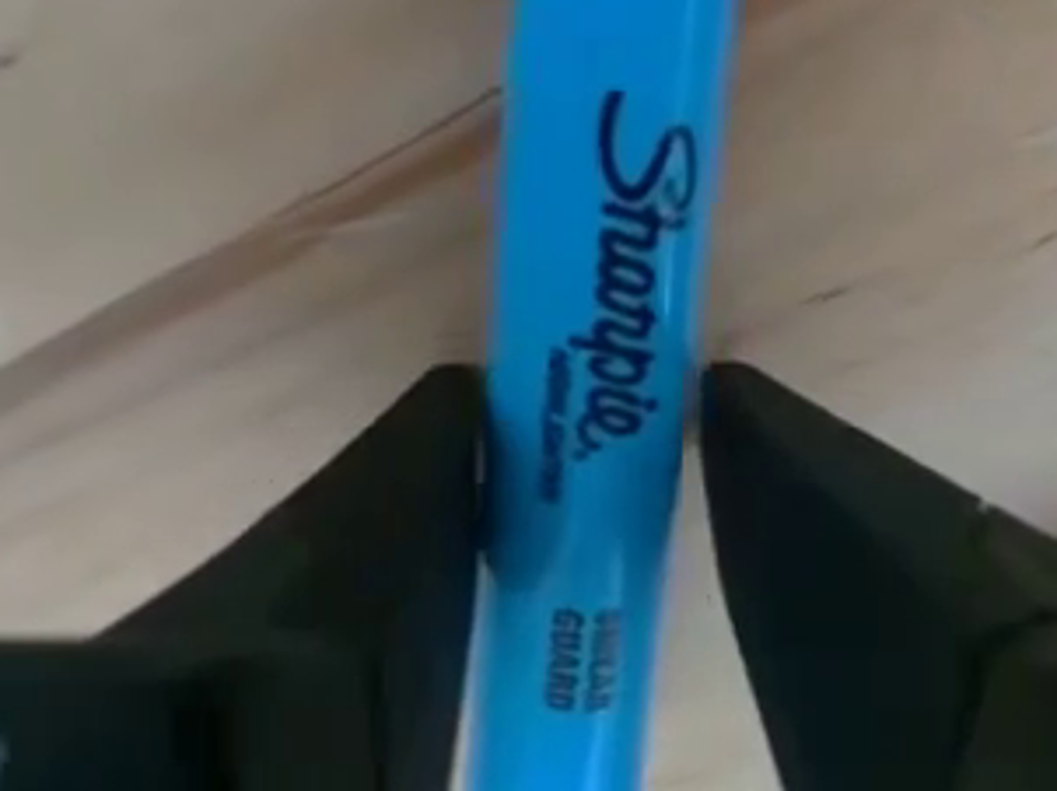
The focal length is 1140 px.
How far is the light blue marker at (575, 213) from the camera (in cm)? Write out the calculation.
Actual span: about 1.6 cm
Endpoints: (498, 209), (708, 220)
Apparent span = sqrt((708 - 498)^2 + (220 - 209)^2) = 210 px
Depth = focal length * actual span / apparent span = 1140 * 1.6 / 210 = 8.7 cm
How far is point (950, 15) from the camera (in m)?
0.095
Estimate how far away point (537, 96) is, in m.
0.082
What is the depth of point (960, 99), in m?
0.098
